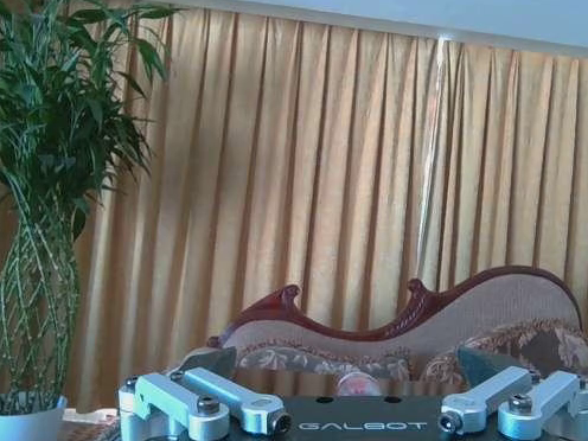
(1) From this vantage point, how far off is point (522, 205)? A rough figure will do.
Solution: 9ft or so.
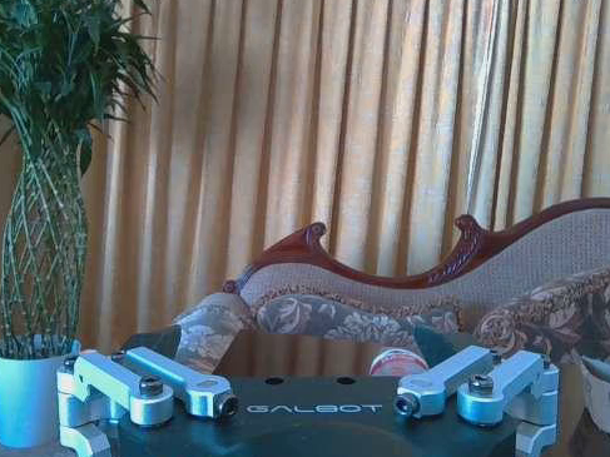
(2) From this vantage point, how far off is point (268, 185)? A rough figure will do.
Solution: 8ft or so.
